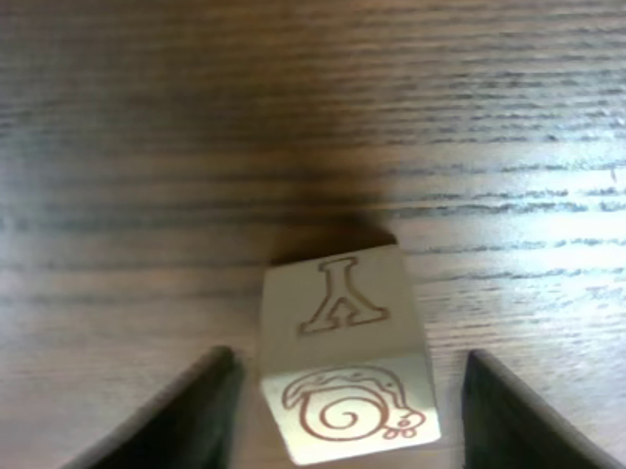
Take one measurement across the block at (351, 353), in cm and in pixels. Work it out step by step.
Real size ≈ 2.9 cm
Edge pixels: (261, 370), (424, 341)
Apparent size = √((424 - 261)² + (370 - 341)²) = 166 px
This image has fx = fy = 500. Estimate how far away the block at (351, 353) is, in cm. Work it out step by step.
Depth = focal length × real size / apparent size = 500 × 2.9 / 166 = 8.7 cm
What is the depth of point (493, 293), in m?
0.12
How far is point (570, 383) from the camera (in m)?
0.14
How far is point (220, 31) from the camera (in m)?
0.09
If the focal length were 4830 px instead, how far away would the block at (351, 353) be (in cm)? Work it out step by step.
Depth = focal length × real size / apparent size = 4830 × 2.9 / 166 = 84.4 cm
